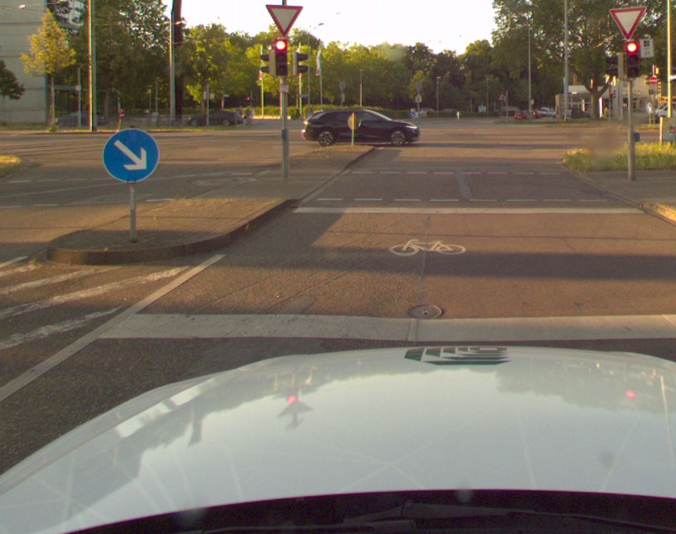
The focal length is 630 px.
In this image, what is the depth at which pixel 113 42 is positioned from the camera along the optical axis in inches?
2419

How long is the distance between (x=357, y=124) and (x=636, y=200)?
15.0 m

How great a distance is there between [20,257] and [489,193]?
769 cm

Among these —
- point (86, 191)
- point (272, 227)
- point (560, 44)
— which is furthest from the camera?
point (560, 44)

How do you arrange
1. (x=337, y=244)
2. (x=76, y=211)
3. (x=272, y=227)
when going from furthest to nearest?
(x=76, y=211) > (x=272, y=227) > (x=337, y=244)

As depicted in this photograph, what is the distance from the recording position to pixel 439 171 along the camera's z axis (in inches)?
630

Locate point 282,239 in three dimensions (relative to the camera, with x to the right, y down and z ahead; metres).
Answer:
(-0.63, -0.36, 8.11)

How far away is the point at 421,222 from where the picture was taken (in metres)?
8.99

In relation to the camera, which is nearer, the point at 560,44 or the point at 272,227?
the point at 272,227

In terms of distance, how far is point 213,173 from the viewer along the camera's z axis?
17.1 m

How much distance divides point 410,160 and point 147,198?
8814mm

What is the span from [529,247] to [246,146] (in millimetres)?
20922

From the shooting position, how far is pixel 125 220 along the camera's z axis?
9.20 m

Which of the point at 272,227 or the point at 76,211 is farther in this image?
the point at 76,211

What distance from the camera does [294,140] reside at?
95.5 ft

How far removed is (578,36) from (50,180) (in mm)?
63590

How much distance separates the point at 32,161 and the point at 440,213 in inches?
680

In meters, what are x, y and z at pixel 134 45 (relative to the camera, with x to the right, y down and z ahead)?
(-22.46, -24.38, 71.25)

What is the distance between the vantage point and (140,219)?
921 centimetres

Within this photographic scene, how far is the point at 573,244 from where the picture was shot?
7.17 m

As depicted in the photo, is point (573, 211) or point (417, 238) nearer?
point (417, 238)

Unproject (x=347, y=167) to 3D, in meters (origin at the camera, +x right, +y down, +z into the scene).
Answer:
(0.33, -2.62, 17.04)

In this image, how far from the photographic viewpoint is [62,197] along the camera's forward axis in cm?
1376
